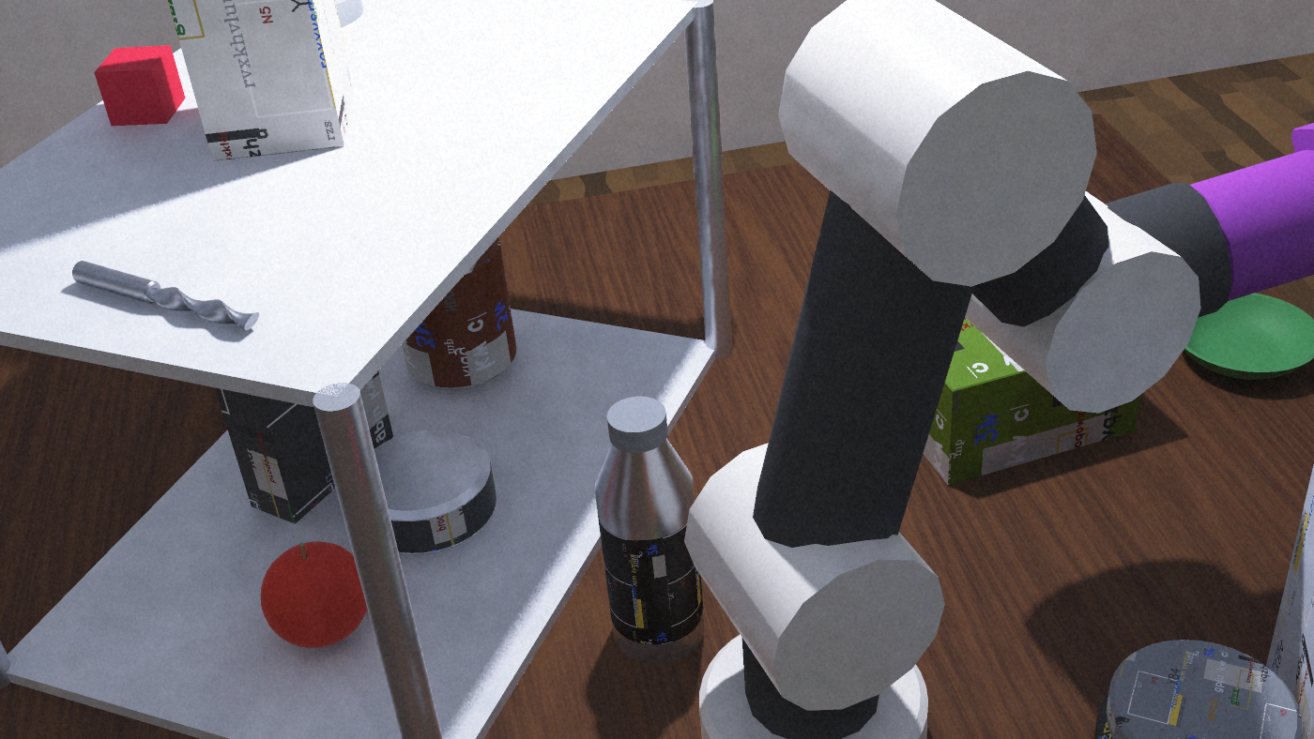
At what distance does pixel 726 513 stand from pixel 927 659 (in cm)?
18.5

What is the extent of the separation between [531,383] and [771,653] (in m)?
0.417

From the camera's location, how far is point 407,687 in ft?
2.241

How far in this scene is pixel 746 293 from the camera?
1115 mm

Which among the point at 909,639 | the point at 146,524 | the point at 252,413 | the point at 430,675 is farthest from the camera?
the point at 146,524

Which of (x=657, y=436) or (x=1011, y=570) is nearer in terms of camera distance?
(x=657, y=436)

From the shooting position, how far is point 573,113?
0.791m

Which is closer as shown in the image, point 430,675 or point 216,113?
point 216,113

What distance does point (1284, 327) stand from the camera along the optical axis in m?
1.010

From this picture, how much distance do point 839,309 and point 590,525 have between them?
34.1cm

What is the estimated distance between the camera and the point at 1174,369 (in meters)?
1.000

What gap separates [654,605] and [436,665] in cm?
12.8

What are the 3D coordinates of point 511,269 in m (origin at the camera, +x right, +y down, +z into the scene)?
(-0.115, -0.079, 1.168)

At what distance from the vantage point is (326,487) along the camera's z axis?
37.05 inches

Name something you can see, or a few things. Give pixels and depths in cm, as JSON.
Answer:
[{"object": "bottle", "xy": [648, 536], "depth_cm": 76.4}]

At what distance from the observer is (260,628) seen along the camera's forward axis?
853 mm

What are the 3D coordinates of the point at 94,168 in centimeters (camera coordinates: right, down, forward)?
(-29.5, -10.6, 78.0)

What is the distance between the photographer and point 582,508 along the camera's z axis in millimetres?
917
